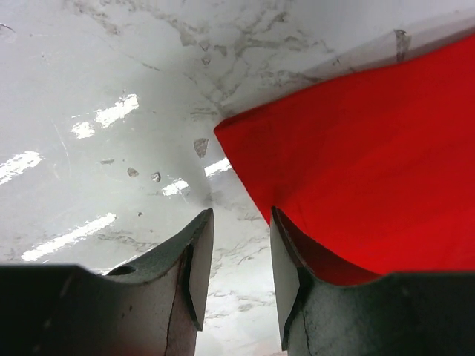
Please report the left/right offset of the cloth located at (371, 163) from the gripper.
Right 0.07 m.
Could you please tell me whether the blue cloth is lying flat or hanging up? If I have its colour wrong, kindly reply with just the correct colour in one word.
Red
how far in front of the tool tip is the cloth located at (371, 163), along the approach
Around 0.02 m.
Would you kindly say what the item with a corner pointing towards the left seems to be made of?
It seems to be made of fabric.
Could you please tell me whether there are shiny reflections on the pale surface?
Yes, there are bright reflections on the pale surface.
